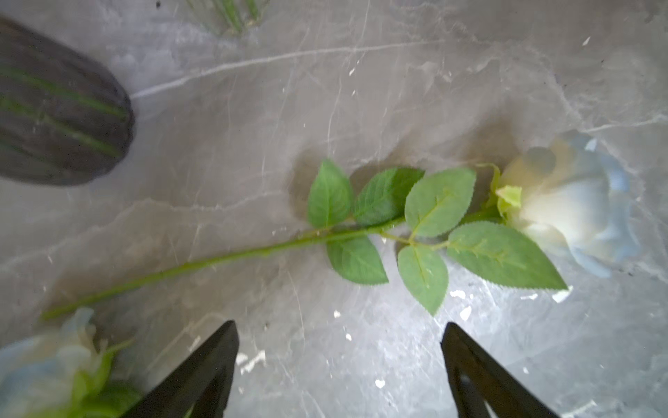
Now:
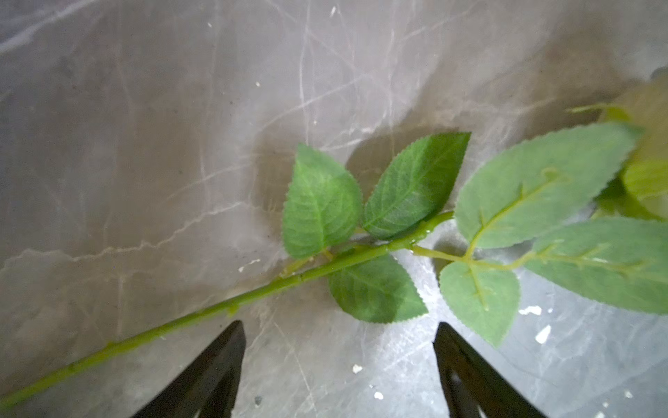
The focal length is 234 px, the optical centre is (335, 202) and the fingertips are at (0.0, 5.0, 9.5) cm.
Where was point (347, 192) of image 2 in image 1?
[345, 188]
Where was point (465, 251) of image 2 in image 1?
[409, 236]
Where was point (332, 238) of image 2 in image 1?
[333, 216]
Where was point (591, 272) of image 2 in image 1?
[483, 260]
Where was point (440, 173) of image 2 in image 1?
[403, 191]
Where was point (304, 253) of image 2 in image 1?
[315, 222]
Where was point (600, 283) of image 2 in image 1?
[488, 268]
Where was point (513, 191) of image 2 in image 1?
[432, 200]
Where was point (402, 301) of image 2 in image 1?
[372, 271]
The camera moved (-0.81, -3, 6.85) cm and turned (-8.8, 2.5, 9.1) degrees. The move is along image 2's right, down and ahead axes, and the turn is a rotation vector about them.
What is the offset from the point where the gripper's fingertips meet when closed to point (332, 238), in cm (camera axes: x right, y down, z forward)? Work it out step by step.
Match in image 1: (333, 216)
Lens distortion: small
Without the rotation = (333, 216) rotated by (8.8, -2.5, -9.1) degrees = (322, 181)
Shift in y = 181 - 238 = -57 px
Pixels from centre = 181 - 202 = -21 px
Depth = (focal length · move down - pixels from centre · move ahead) / shift = (234 · (-3) - (-21) · 6.85) / (-57) = (-702 - (-143.85)) / (-57) = -558.15 / (-57) = 9.8 cm
Right of the camera = (x - centre x) · depth / focal length = (332 - 335) · 9.8 / 234 = -0.1 cm
Down from the camera = (y - centre y) · depth / focal length = (238 - 202) · 9.8 / 234 = 1.5 cm
From the fingertips = (right, down, depth) - fingertips = (-0.1, 1.5, 9.8) - (0.0, 5.0, 9.5) = (-0.1, -3.5, 0.3) cm
Between the fingers? no
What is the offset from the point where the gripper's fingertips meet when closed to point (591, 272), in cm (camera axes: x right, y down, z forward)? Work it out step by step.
Match in image 1: (483, 260)
Lens distortion: small
Without the rotation = (483, 260) rotated by (8.8, -2.5, -9.1) degrees = (471, 200)
Shift in x = 471 - 591 = -120 px
Pixels from centre = 471 - 335 = 136 px
Depth = (focal length · move right - pixels from centre · move ahead) / shift = (234 · (-0.81) - 136 · 6.85) / (-120) = (-189.54 - 931.6) / (-120) = -1121.14 / (-120) = 9.3 cm
Right of the camera ≈ 10.3 cm
Down from the camera ≈ 2.6 cm
From the fingertips = (right, down, depth) - fingertips = (10.3, 2.6, 9.3) - (0.0, 5.0, 9.5) = (10.3, -2.4, -0.2) cm
Between the fingers? no
